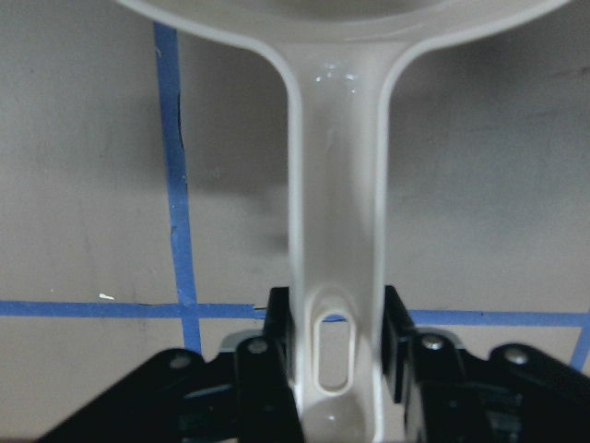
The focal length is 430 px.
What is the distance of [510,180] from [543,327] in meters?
0.097

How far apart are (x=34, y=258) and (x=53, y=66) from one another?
0.331 feet

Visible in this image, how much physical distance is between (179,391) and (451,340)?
69 mm

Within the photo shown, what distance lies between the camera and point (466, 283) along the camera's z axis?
9.43 inches

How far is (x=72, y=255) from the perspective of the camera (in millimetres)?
228

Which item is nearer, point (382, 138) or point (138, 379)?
point (138, 379)

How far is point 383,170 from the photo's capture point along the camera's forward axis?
20.0cm

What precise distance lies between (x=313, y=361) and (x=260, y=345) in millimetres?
63

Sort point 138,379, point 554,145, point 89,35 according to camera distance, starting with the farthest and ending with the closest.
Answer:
point 554,145 > point 89,35 > point 138,379

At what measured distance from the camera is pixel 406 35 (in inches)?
6.68

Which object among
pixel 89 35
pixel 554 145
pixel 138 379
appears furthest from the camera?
pixel 554 145

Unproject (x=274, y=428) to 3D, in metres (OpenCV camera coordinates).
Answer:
(-0.005, 0.038, 0.079)

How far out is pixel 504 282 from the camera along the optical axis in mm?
240

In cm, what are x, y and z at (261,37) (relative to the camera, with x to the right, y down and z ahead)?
(-1.6, -6.9, 16.3)

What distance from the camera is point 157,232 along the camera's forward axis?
224 millimetres

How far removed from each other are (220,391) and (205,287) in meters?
0.141

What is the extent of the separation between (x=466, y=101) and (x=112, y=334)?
22.6 cm

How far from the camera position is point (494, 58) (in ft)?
0.641

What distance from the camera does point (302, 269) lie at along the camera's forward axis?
0.545 feet

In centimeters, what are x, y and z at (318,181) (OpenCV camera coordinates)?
(0.6, -1.5, 16.5)

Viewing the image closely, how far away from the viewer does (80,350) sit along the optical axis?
9.89 inches

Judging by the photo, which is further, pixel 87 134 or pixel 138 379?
pixel 87 134

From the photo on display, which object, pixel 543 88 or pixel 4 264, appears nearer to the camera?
pixel 543 88
